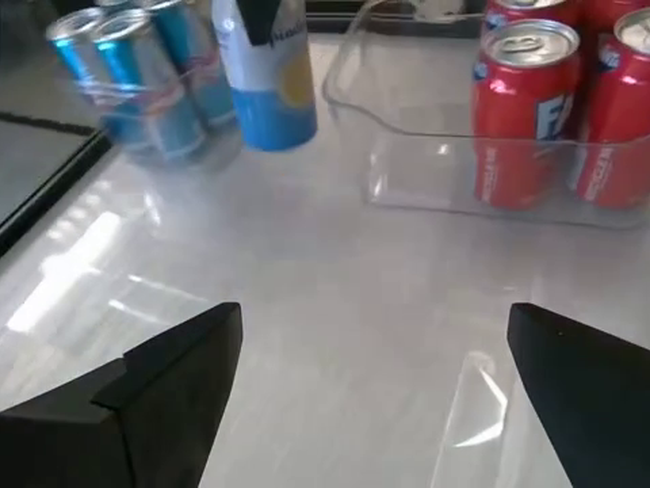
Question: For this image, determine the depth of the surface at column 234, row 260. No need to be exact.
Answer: 37 centimeters, roughly.

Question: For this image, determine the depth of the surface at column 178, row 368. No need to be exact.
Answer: 7 centimeters, roughly.

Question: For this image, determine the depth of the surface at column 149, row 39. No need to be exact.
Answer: 38 centimeters, roughly.

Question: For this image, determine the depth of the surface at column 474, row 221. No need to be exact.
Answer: 35 centimeters, roughly.

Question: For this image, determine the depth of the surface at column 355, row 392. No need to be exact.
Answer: 28 centimeters, roughly.

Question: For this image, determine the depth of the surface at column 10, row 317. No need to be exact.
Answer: 39 centimeters, roughly.

